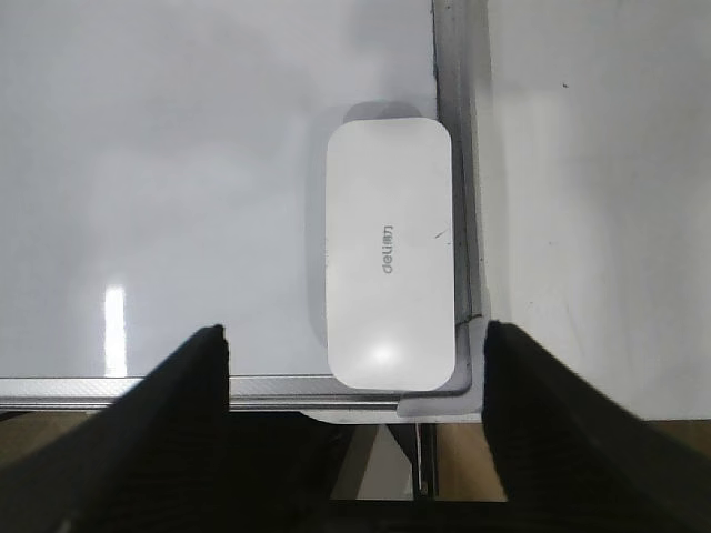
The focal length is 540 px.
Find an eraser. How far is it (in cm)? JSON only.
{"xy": [389, 284], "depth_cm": 26.6}
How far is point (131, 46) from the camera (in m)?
0.335
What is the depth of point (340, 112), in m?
0.313
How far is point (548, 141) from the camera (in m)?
0.298
